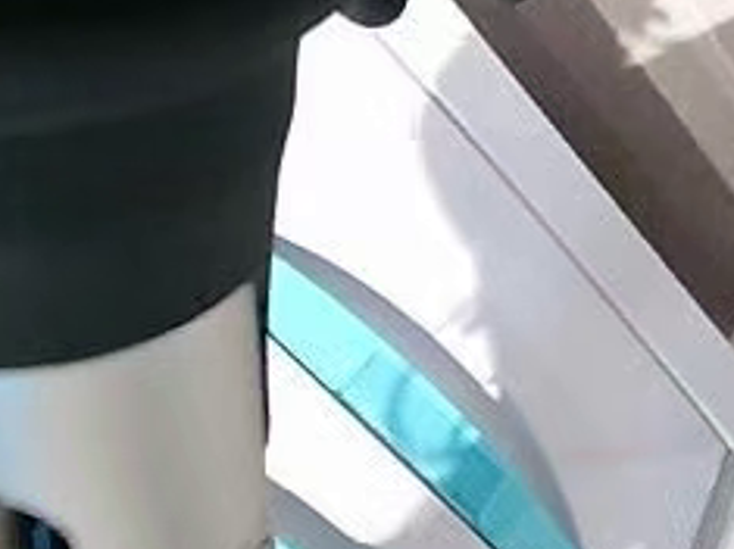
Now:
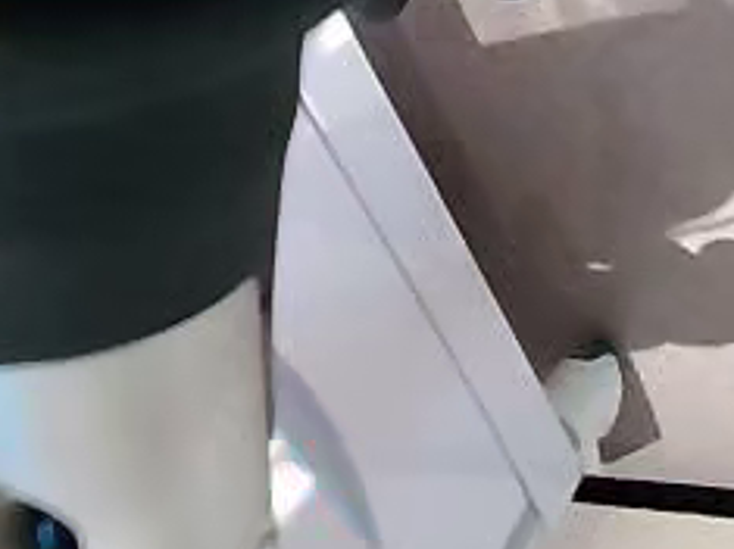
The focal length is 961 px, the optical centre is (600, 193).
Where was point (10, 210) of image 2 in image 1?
on the gripper
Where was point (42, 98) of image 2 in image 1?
on the gripper
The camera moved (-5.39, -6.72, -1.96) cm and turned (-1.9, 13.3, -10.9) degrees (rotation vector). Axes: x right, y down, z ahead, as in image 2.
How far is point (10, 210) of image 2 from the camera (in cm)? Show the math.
Same point in image 1: it moves with the camera, so can't triangulate
Depth by eye ~ 5.2 cm
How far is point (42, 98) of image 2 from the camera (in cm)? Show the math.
Same point in image 1: it moves with the camera, so can't triangulate
Depth by eye ~ 4.8 cm
